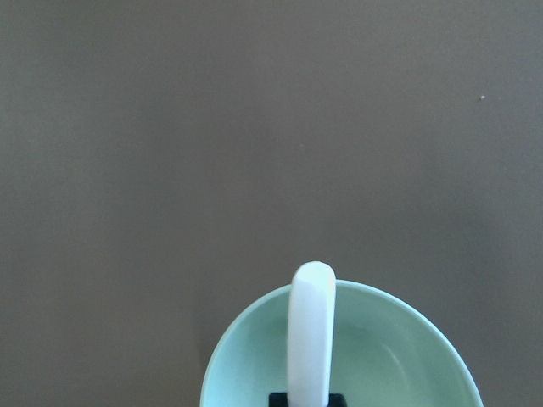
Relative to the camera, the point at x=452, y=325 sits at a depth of 22.3 centimetres.
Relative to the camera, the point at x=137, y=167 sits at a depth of 29.9 centimetres.
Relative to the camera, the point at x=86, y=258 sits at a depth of 30.0 centimetres.
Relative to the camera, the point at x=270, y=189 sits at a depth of 26.5 centimetres.
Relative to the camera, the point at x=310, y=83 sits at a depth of 26.8 centimetres.
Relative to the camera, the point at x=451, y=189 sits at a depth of 23.4 centimetres.
